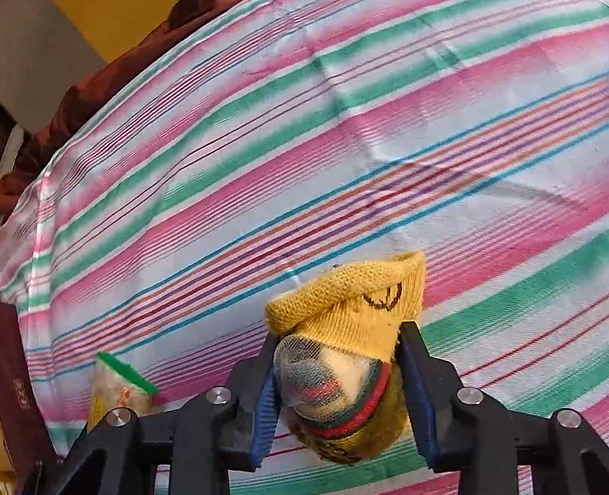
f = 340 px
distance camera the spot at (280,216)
17.8 centimeters
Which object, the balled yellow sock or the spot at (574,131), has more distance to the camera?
The spot at (574,131)
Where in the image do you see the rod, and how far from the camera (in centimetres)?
Not visible
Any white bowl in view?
No
